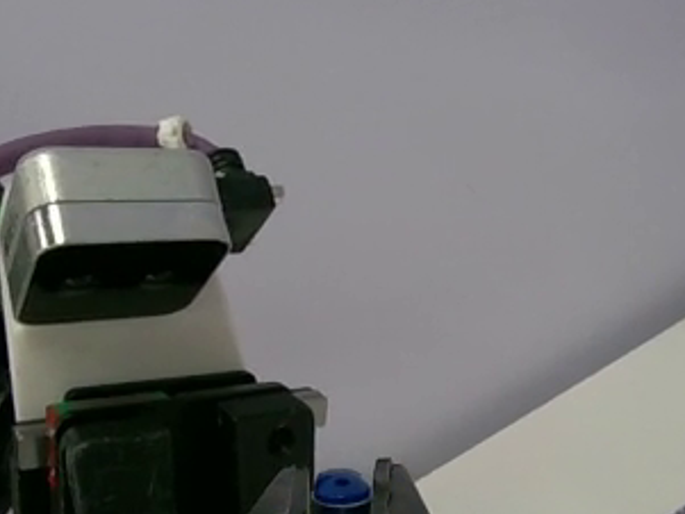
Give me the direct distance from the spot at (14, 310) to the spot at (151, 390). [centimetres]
3.6 cm.

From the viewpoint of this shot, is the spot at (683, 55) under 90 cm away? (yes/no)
Yes.

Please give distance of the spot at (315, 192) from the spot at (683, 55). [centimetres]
26.9 cm.

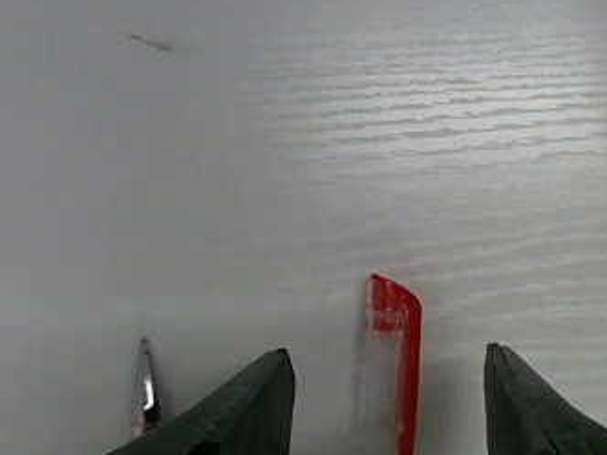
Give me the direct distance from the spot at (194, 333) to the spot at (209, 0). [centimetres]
7.6 cm.

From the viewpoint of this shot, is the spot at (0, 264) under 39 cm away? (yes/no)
Yes.

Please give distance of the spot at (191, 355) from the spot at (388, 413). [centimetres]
4.7 cm.

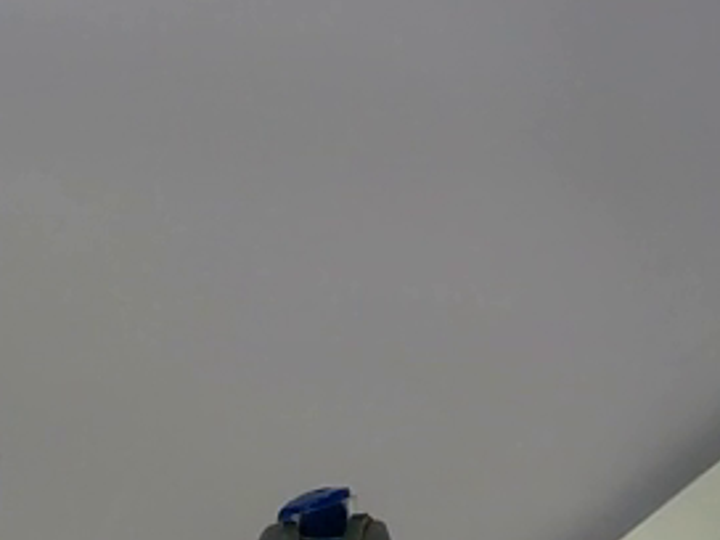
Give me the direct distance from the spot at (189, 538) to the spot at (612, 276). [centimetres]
30.1 cm.

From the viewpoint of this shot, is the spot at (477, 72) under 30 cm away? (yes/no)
No.

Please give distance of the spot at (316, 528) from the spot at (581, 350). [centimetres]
52.5 cm.

